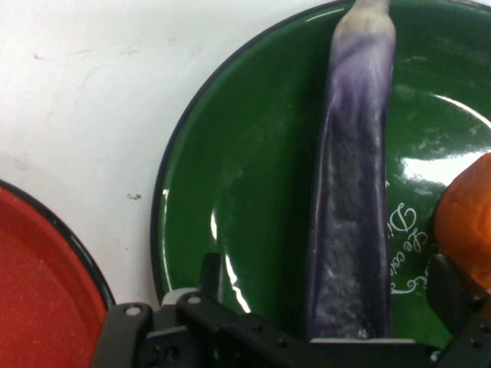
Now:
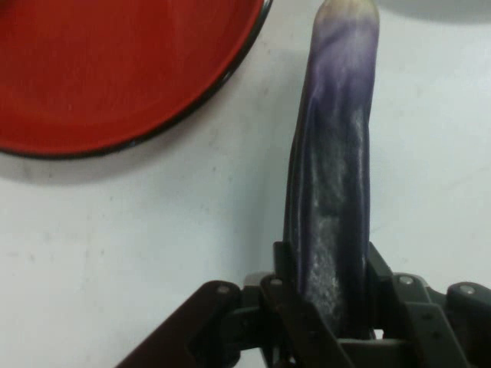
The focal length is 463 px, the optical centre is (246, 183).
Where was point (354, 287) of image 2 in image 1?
moved
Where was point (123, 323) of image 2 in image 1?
out of view
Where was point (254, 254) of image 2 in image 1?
out of view
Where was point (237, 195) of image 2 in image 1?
out of view
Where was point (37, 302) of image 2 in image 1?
out of view
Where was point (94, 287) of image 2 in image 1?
out of view
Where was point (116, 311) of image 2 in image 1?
out of view
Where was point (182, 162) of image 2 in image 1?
out of view
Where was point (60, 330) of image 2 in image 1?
out of view
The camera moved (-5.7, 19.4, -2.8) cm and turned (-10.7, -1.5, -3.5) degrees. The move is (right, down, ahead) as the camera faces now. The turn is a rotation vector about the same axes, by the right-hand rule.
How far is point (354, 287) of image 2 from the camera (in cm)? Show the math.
Same point in image 1: it moved, so can't triangulate
Depth by eye ≈ 15.7 cm
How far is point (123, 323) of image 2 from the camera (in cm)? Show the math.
Same point in image 1: out of view, so can't triangulate
Depth by eye ≈ 27.0 cm
